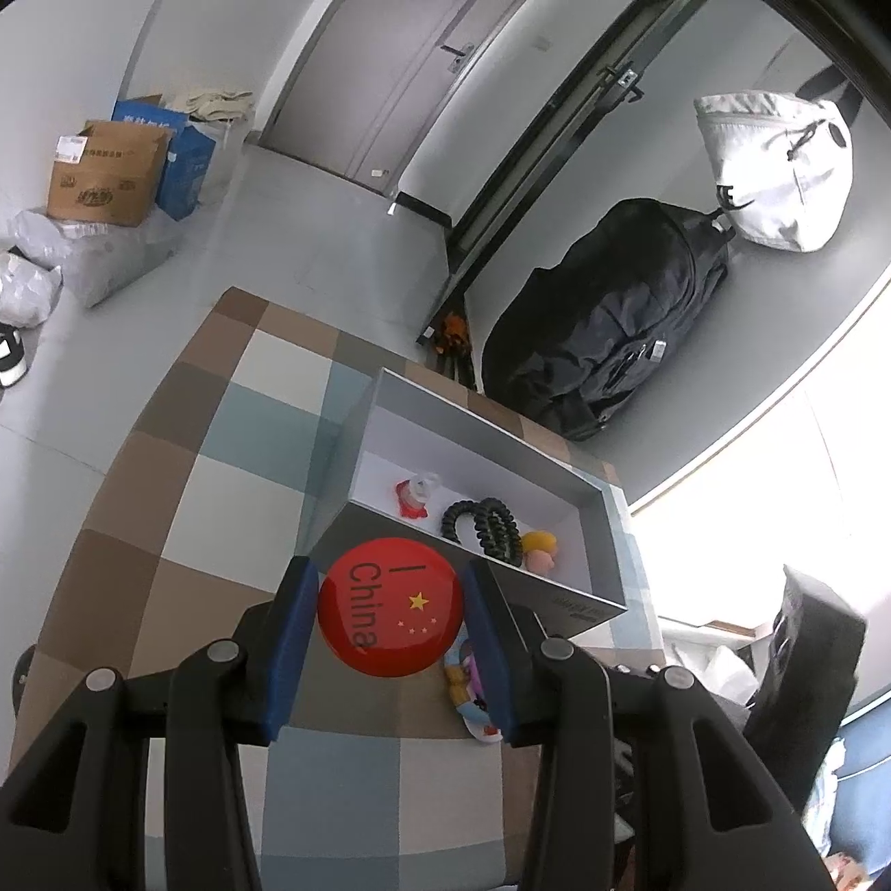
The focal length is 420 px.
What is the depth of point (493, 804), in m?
0.169
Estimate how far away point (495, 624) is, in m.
0.088
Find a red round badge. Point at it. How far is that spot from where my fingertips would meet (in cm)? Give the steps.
Where the fingertips would meet: at (385, 578), depth ≈ 13.1 cm
Red round badge: at (389, 598), depth ≈ 10.4 cm
Forward = object depth − fingertip depth = 10.4 − 13.1 = -2.7 cm
Right of the fingertips ≈ 0.1 cm
Down from the fingertips ≈ -0.1 cm
Distance = √(forward² + right² + down²) = √((-2.7)² + 0.1² + (-0.1)²) = 2.7 cm
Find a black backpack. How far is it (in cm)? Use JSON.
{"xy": [591, 326], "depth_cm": 49.8}
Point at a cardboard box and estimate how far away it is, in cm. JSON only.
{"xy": [107, 168], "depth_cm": 60.1}
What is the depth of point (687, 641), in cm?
101.4
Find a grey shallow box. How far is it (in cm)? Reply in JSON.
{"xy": [401, 431], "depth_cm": 26.1}
